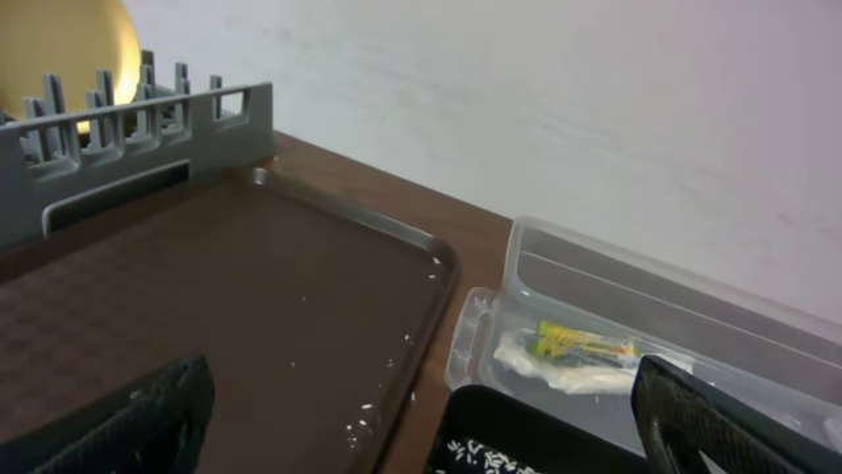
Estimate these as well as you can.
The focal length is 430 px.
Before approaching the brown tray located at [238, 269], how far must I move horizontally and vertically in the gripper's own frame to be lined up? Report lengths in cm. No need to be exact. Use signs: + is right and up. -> [-16, -11]
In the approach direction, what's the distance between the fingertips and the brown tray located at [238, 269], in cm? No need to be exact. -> 25
